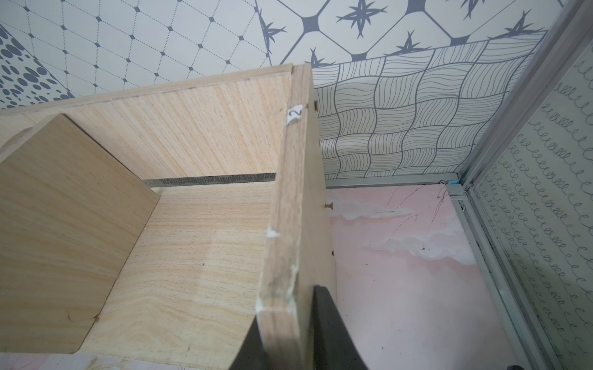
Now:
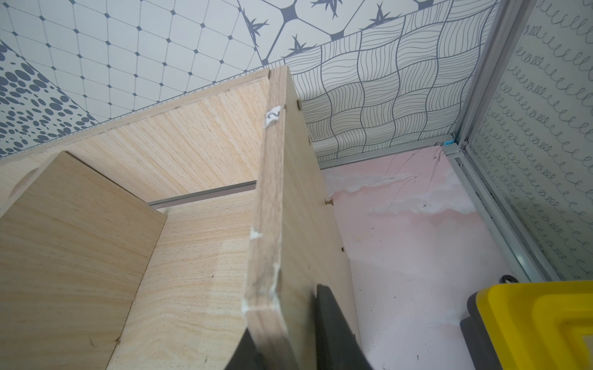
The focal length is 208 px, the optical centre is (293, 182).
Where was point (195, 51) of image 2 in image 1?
[200, 46]
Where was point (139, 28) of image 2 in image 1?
[137, 9]
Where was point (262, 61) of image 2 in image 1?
hidden
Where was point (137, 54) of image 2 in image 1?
[132, 37]
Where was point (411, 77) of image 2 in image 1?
[428, 112]
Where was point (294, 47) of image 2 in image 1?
[310, 60]
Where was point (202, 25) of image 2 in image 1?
[211, 19]
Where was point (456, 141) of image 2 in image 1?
[461, 182]
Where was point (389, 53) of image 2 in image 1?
[410, 84]
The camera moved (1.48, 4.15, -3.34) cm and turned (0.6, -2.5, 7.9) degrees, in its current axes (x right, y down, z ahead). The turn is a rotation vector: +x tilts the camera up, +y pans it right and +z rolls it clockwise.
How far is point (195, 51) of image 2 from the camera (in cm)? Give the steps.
Same point in image 1: (200, 46)
Lens distortion: small, but non-square pixels can throw off triangulation
Depth: about 36.6 cm
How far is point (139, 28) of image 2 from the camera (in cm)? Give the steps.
Same point in image 1: (137, 9)
Lens distortion: small, but non-square pixels can throw off triangulation
Depth: about 34.0 cm
